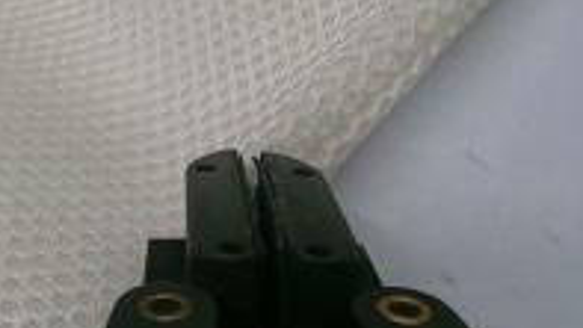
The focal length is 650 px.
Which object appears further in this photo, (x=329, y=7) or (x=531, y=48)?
(x=531, y=48)

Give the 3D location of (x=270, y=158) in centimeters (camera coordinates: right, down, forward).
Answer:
(-0.3, -0.1, 9.9)

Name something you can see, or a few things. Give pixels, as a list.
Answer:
- mesh bag (84,51)

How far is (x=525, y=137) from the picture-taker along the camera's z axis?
0.447ft

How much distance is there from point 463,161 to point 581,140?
0.024 metres

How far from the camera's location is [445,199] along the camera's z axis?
127 millimetres

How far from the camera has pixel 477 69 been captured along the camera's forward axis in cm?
14.2

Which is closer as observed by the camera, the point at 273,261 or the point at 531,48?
the point at 273,261

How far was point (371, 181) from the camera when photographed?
4.64 inches

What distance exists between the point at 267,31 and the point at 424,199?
1.73 inches

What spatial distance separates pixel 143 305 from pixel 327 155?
49mm

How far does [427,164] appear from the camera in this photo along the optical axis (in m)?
0.131

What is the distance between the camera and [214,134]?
0.373 feet

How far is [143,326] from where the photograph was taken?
2.59 inches

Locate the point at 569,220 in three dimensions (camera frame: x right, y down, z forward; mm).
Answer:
(50, 10, 127)

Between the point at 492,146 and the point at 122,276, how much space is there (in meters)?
0.079

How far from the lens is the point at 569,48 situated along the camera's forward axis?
14.9 centimetres

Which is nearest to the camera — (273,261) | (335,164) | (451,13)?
(273,261)
